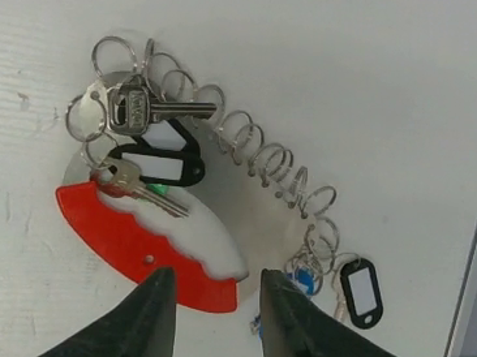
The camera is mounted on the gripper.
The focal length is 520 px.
Query: Suppose the silver key at (134, 108) is moved to where the black tag at (357, 274) now sits. Which way does it go in the image, left or right?
Result: right
Query: If the silver key at (134, 108) were slid straight toward the black tag at (357, 274), would it move right or left across the image?
Result: right
